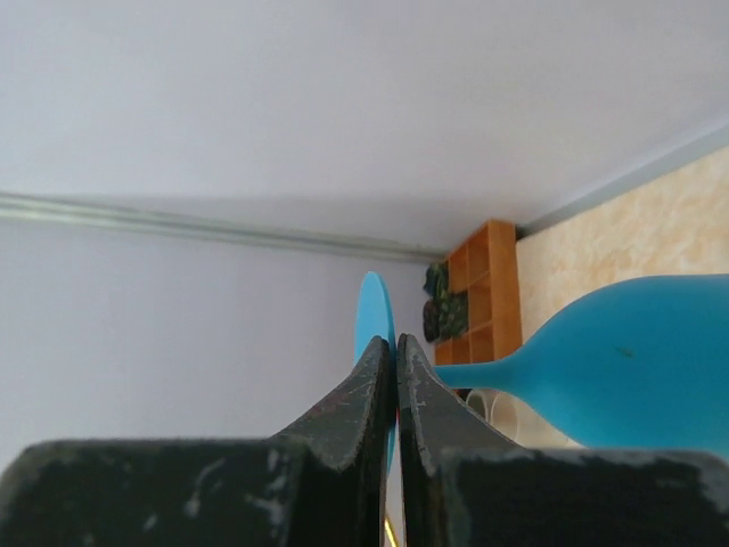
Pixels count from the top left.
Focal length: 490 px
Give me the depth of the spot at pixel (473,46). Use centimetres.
39.7 centimetres
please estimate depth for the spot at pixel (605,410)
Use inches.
6.0 inches
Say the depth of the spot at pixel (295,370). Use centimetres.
94.4 centimetres
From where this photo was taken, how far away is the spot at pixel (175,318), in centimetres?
91.6 centimetres
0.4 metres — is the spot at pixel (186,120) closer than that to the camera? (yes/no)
no
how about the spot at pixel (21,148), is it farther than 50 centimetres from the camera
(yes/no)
yes
